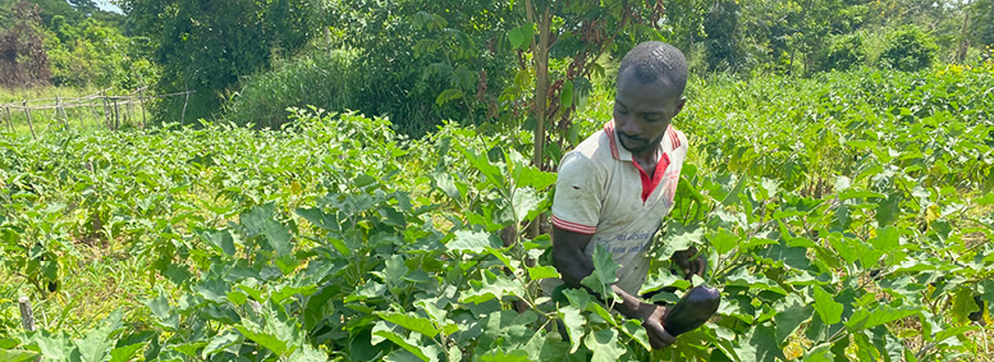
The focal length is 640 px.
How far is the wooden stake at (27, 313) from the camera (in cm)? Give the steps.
Opposite edges: (23, 296), (30, 331)
True size: about 11.8 cm
Apparent size = sqrt((30 - 23)^2 + (331 - 296)^2) = 36 px
Depth = focal length * true size / apparent size = 640 * 11.8 / 36 = 209.8 cm
